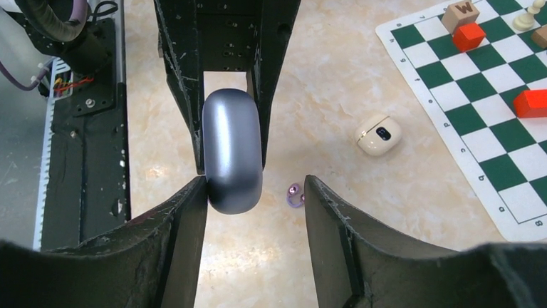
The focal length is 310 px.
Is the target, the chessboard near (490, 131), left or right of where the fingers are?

right

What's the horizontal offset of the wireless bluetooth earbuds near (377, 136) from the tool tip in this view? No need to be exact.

right: 14 cm

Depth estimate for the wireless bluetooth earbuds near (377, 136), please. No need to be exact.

37 cm

